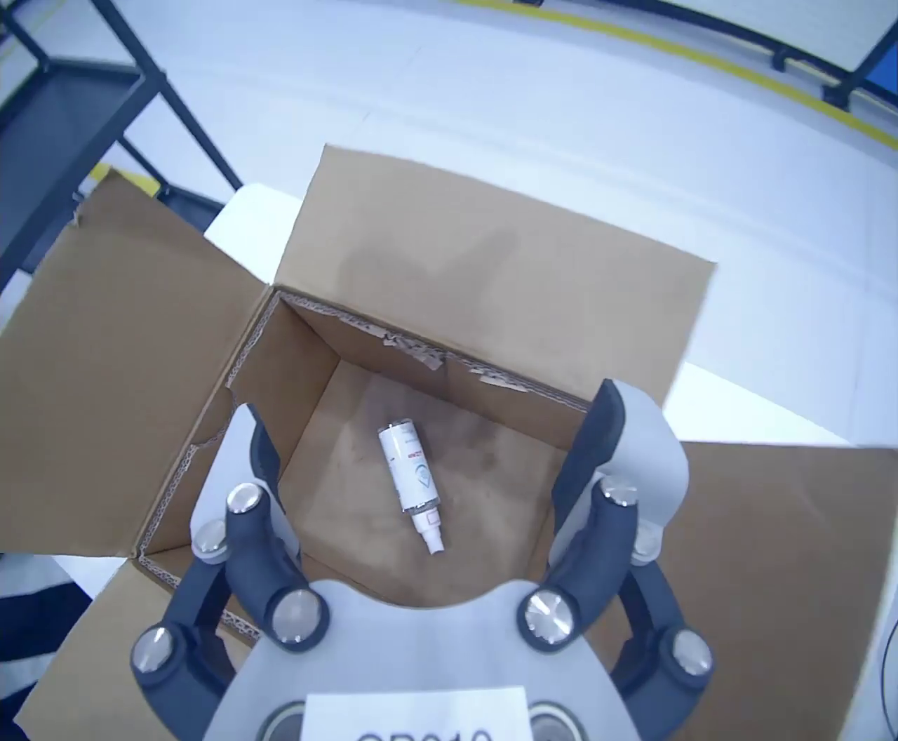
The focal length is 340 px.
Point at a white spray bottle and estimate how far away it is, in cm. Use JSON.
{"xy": [412, 476], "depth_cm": 33.7}
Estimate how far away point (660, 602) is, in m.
0.07
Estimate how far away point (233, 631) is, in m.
0.21
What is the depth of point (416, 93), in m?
1.44
